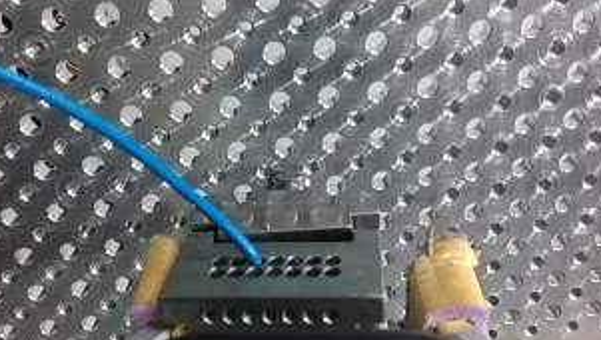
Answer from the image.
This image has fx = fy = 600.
Tell me the distance from the camera to the spot at pixel x=80, y=33. Round it. Spell it out.
Answer: twenty-three centimetres
Say how far the spot at pixel x=80, y=33 is from the black connector block near x=278, y=281. Round it. Spell it out.
Answer: sixteen centimetres
Let me know the depth of the black connector block near x=278, y=281. Round it. Spell it out.
Answer: eleven centimetres
Quick one: depth of the spot at pixel x=208, y=137? Round it. Spell it out.
Answer: twenty-five centimetres
